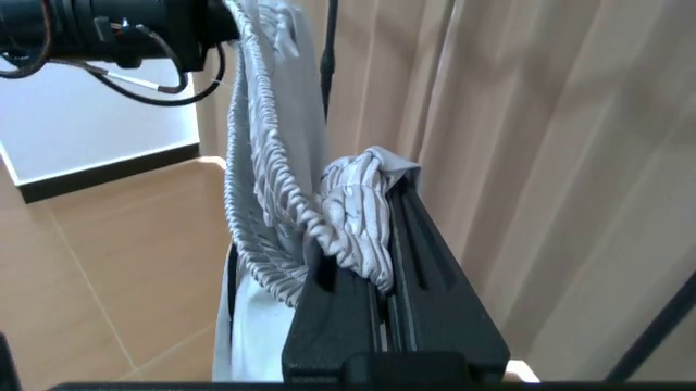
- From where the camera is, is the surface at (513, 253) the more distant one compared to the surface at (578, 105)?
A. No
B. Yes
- B
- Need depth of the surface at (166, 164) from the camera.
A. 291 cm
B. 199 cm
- B
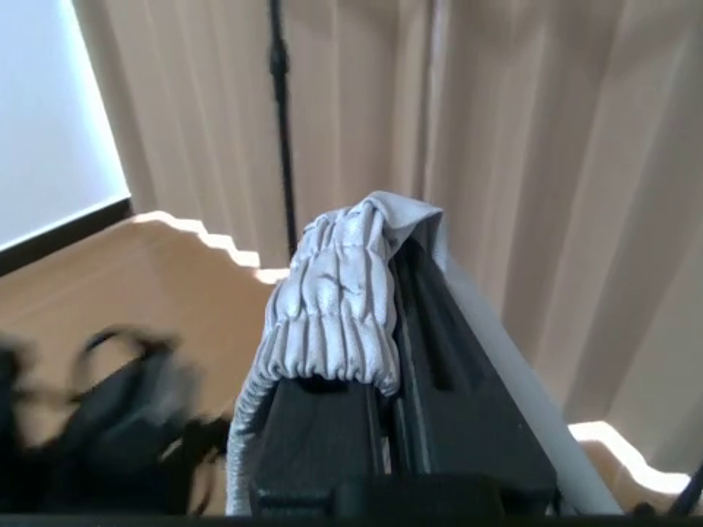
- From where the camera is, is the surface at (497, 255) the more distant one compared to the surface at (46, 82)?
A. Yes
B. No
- B
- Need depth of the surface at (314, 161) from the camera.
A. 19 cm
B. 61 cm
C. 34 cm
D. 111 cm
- D
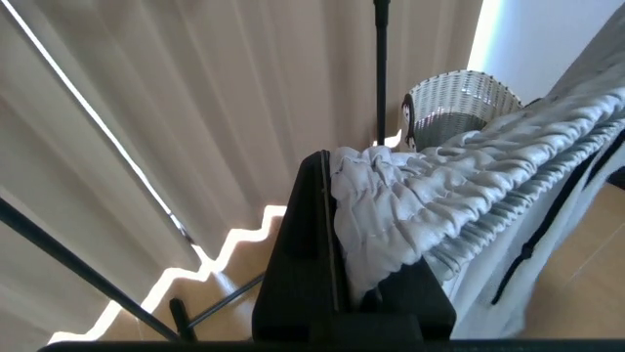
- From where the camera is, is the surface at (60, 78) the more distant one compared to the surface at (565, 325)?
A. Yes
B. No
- B
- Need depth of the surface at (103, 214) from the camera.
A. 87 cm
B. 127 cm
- A
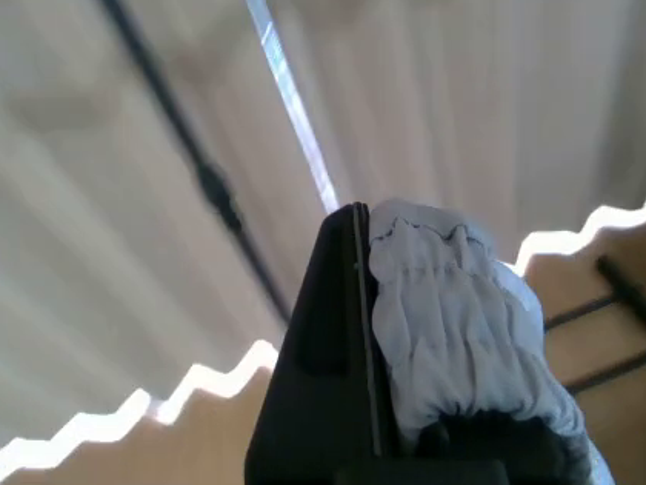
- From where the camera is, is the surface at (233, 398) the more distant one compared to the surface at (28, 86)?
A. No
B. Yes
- B
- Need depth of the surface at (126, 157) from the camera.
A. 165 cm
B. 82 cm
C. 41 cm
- B
